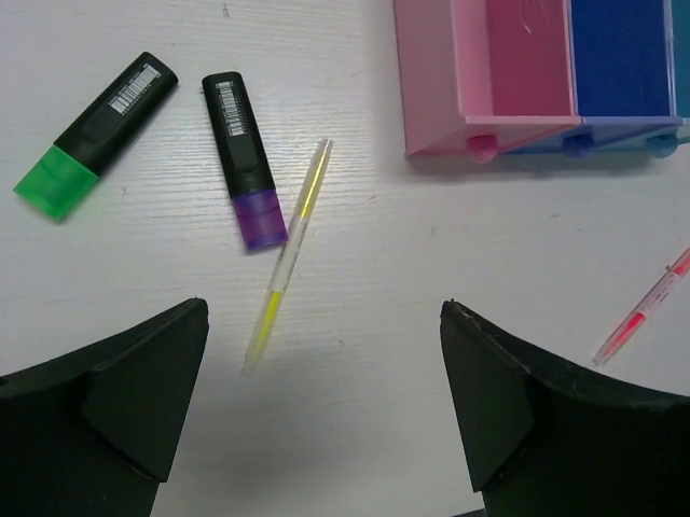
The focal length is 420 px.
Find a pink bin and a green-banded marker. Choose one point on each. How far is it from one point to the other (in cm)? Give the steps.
Pink bin: at (487, 81), depth ≈ 30.0 cm
Green-banded marker: at (68, 171), depth ≈ 22.0 cm
Gap in the image plane ≈ 26.2 cm
Depth gap = 30.0 − 22.0 = 8.0 cm
Total distance = √(gap in the image plane² + depth gap²) = √(26.2² + 8.0²) = 27.4 cm
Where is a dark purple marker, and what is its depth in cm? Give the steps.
Location: (235, 129)
Edge pixels: (220, 73), (267, 246)
Apparent size = √((267 − 220)² + (246 − 73)²) = 179 px
Physical size ≈ 10.4 cm
Distance = focal length × physical size / apparent size = 420 × 10.4 / 179 = 24.4 cm
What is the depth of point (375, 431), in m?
0.282
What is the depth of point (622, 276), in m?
0.335
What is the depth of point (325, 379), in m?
0.273
